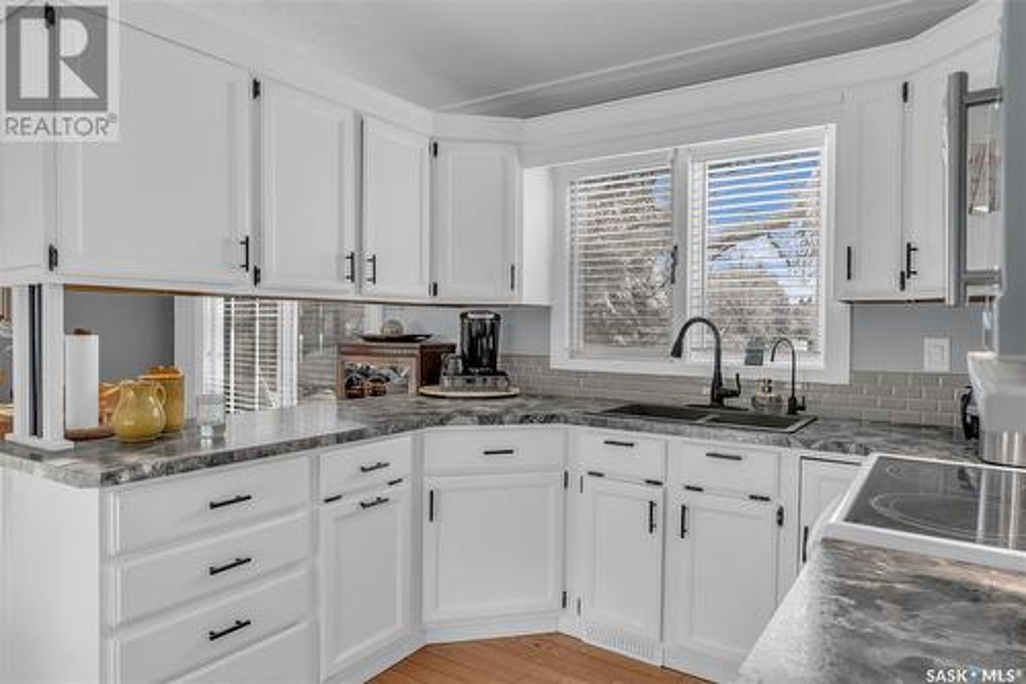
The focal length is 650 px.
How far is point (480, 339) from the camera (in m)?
3.297
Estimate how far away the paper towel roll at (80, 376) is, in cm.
193.5
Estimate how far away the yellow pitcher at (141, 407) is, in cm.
192.3
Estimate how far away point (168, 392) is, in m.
2.092
